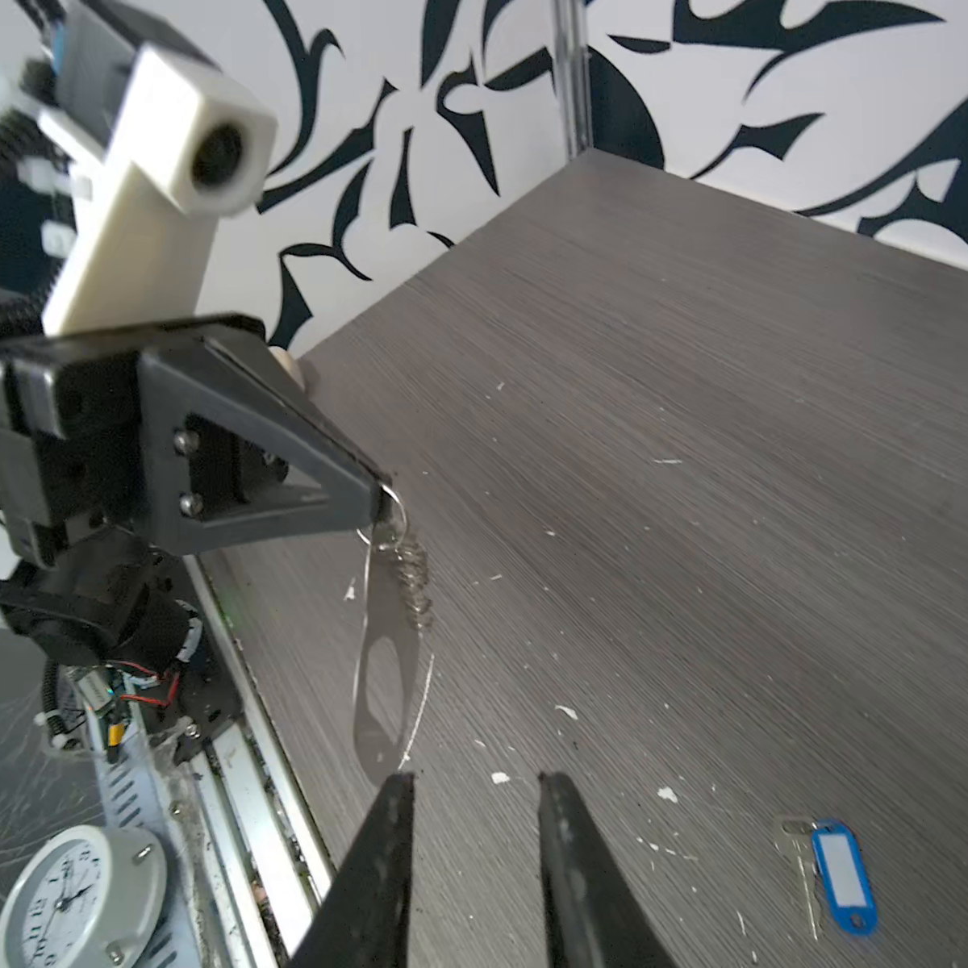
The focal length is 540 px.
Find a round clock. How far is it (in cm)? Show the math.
Pixel: (81, 909)
Endpoints: (7, 897), (163, 897)
Size in the image = 163 − 7 = 156 px
True size ≈ 9.5 cm
Distance from the camera = focal length × true size / size in the image = 540 × 9.5 / 156 = 32.9 cm
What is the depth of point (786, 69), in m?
0.559
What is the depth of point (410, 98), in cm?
66.8
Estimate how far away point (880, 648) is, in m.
0.348
